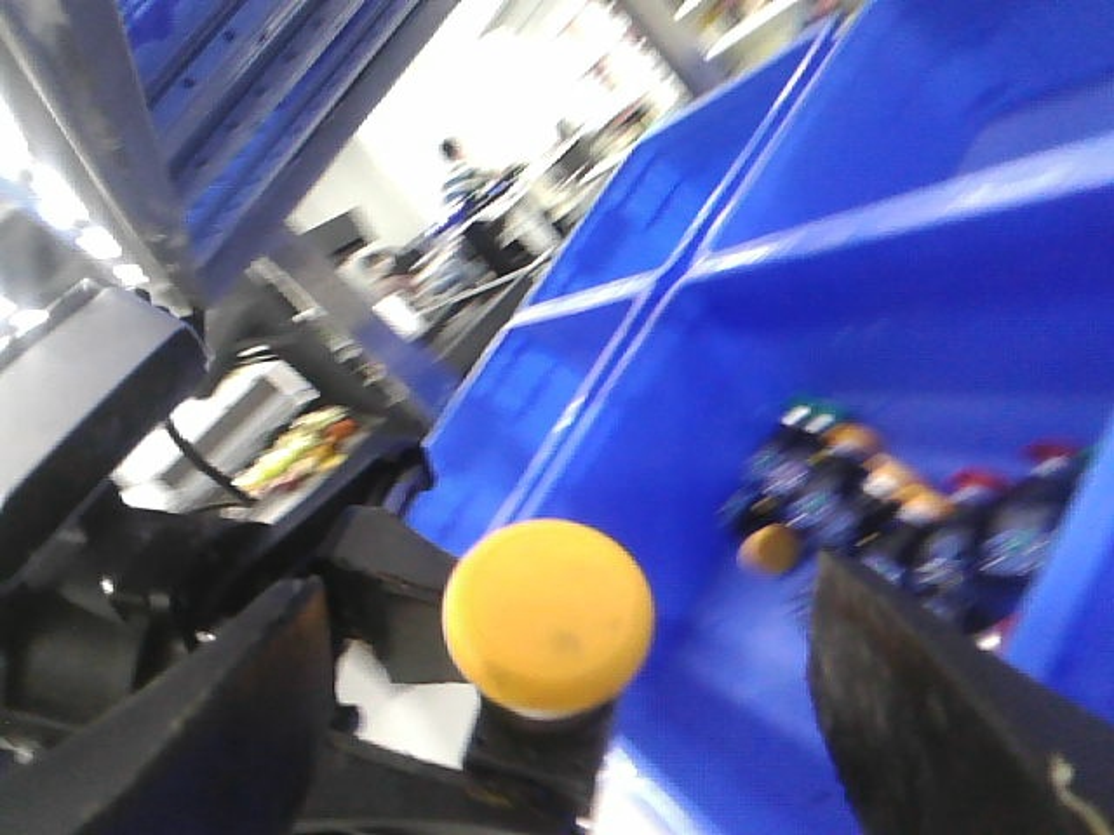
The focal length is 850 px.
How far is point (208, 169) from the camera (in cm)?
64.7
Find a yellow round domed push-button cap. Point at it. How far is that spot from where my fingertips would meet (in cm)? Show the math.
Where the fingertips would meet: at (568, 630), depth ≈ 11.7 cm
Yellow round domed push-button cap: at (547, 609), depth ≈ 15.5 cm
Ahead = object depth − fingertip depth = 15.5 − 11.7 = 3.8 cm
Right of the fingertips ≈ -0.4 cm
Down from the fingertips ≈ 0.6 cm
Total distance = √(ahead² + right² + down²) = √(3.8² + (-0.4)² + 0.6²) = 3.9 cm
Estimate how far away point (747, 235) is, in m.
0.671
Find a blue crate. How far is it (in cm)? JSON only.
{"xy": [937, 91], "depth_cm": 72.0}
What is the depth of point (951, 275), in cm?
52.1
